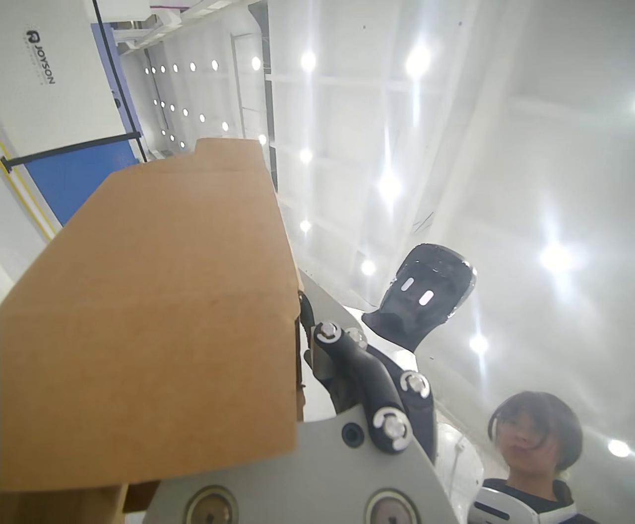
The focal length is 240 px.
Point 321,351 appears at a camera distance of 0.08 metres.
The nearer to the camera, of point 99,137 and point 252,54, is point 99,137.
The depth at point 333,85 is 4.36 metres.
Along the camera's viewing axis, point 478,343 is 4.09 metres out.
